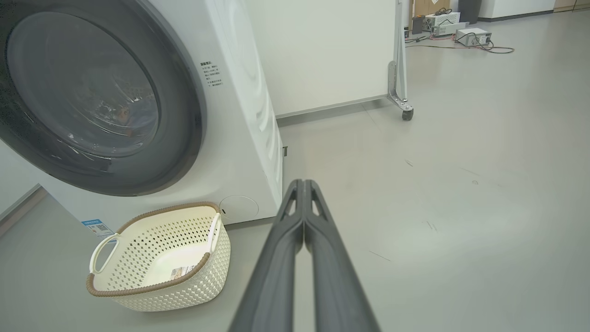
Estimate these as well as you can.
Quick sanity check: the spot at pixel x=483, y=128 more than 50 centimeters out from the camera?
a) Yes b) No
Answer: a) Yes
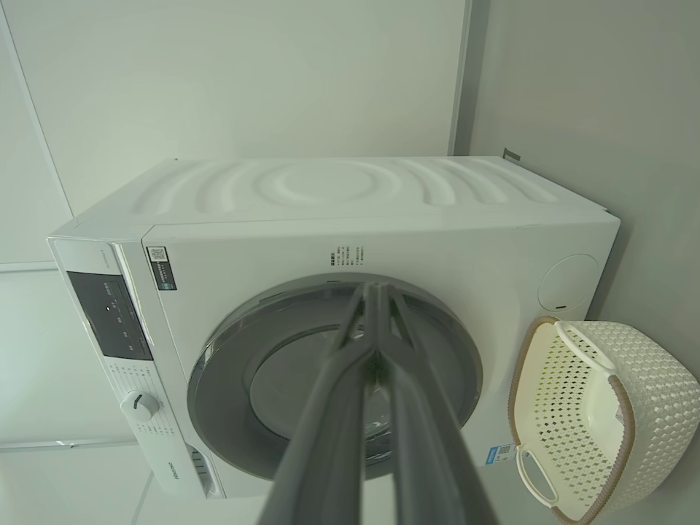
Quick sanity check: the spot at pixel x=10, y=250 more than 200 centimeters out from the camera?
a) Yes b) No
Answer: b) No
